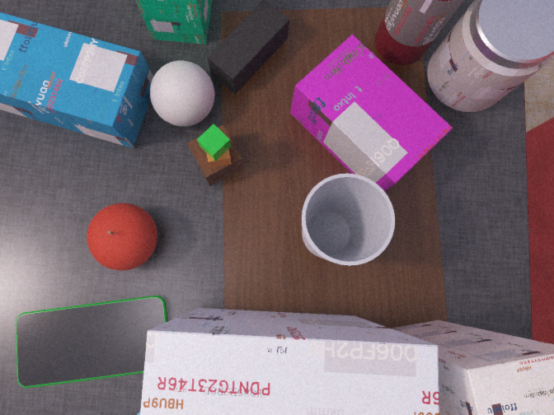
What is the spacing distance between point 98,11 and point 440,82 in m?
0.395

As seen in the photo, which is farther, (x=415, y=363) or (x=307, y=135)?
(x=307, y=135)

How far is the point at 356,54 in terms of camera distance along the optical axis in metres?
0.429

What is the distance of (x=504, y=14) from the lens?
15.67 inches

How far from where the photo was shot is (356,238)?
0.441m

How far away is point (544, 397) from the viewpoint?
0.257m

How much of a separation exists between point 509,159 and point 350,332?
1.043 ft

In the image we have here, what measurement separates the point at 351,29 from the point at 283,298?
0.314m

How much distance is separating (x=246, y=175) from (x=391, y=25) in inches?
8.44

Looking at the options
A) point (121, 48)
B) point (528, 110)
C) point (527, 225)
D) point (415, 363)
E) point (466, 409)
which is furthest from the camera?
point (528, 110)

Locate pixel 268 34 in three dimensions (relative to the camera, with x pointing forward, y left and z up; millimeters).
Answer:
(463, 9, 183)

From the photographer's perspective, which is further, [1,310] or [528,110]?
[528,110]

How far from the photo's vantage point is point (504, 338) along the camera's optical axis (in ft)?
1.057

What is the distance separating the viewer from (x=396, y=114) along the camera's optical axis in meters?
0.420

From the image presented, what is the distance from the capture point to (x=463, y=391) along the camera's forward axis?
268mm

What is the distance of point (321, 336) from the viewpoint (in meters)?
0.258

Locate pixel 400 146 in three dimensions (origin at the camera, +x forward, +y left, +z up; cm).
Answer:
(41.5, -11.4, 5.7)
